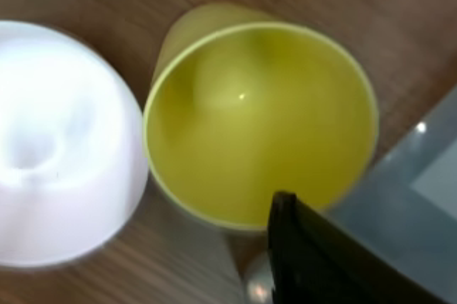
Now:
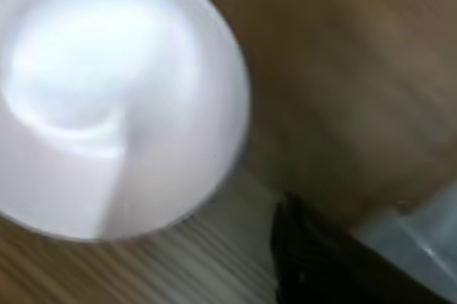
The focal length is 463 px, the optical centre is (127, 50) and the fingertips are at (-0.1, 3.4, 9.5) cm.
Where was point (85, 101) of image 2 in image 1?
[28, 142]
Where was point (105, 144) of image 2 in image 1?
[52, 176]
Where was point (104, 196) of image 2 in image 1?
[61, 223]
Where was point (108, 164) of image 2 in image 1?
[59, 193]
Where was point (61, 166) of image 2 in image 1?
[19, 204]
